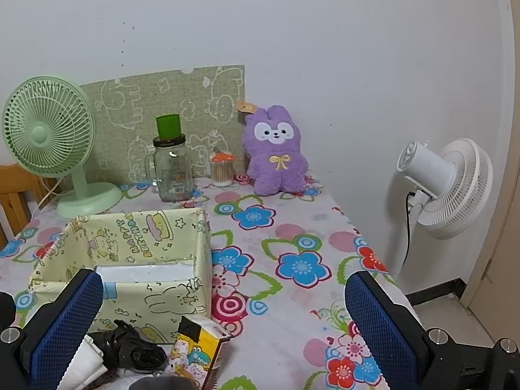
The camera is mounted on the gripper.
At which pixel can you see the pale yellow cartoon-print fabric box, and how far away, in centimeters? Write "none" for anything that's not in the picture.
<150, 301>, 26.3 centimetres

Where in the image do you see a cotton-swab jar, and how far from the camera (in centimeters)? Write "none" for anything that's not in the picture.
<222, 170>, 68.4 centimetres

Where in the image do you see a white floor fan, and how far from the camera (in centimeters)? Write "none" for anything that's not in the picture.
<445, 186>, 60.0 centimetres

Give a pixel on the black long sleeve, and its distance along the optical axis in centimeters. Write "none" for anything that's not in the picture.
none

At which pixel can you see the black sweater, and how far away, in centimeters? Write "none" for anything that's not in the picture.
none

